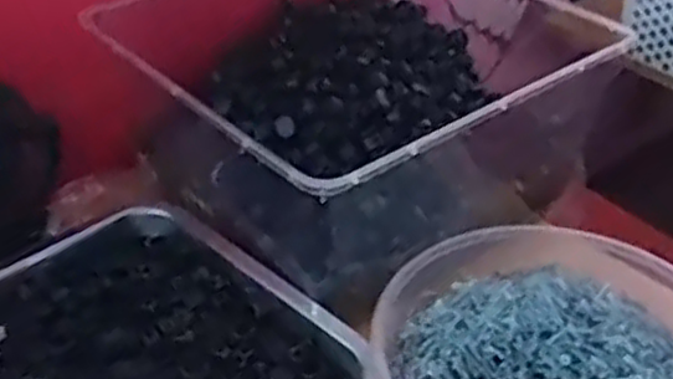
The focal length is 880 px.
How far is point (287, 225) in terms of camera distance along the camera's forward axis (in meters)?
0.602

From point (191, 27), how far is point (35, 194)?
0.217m

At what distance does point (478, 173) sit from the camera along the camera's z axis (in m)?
0.673

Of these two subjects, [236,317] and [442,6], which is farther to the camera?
[442,6]

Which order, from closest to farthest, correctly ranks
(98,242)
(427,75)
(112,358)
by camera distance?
1. (112,358)
2. (98,242)
3. (427,75)

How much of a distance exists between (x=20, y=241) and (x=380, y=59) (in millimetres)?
306

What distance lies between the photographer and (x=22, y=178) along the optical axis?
61.3 cm

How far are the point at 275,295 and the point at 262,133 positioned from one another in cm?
13.5

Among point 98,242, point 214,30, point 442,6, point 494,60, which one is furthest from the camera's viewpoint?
point 494,60

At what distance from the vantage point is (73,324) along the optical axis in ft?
1.871

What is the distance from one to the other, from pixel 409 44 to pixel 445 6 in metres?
0.253

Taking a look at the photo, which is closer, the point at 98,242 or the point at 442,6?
the point at 98,242

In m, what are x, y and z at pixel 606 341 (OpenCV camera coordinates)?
(0.163, 0.092, 0.528)

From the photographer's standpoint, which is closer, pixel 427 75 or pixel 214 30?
pixel 427 75

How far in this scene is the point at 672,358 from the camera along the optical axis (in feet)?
1.773

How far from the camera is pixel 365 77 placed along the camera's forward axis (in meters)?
0.663

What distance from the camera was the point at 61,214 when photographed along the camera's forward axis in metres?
0.646

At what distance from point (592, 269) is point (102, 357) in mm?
335

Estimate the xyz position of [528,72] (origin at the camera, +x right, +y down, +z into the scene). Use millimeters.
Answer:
(230, -139, 1071)

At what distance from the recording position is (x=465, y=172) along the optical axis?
665mm

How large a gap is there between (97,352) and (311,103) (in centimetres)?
23.1

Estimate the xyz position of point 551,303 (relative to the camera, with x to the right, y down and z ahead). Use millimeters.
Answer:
(130, 69, 530)

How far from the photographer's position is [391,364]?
53.8 cm
